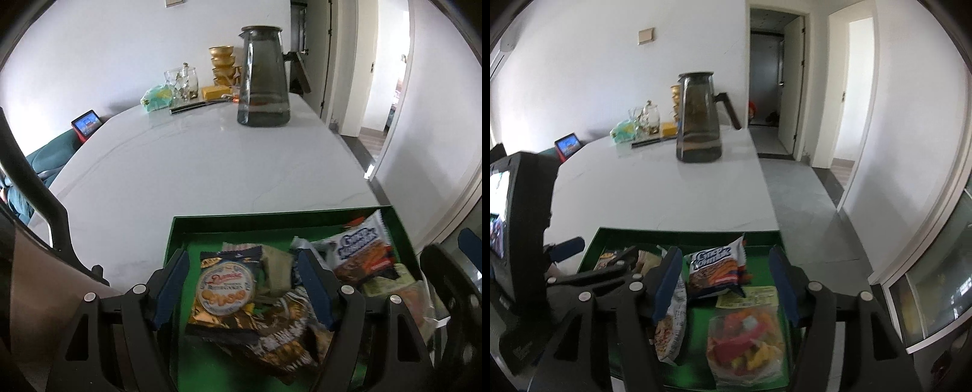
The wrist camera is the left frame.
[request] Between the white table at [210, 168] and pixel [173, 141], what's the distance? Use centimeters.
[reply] 14.7
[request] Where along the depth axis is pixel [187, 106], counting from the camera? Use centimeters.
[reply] 51.4
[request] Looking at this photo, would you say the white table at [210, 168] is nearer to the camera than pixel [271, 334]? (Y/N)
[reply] N
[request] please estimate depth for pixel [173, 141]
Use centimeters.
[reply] 38.5
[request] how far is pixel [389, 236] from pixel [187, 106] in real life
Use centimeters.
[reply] 61.2
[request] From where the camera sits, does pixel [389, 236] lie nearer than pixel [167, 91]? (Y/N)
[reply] Y
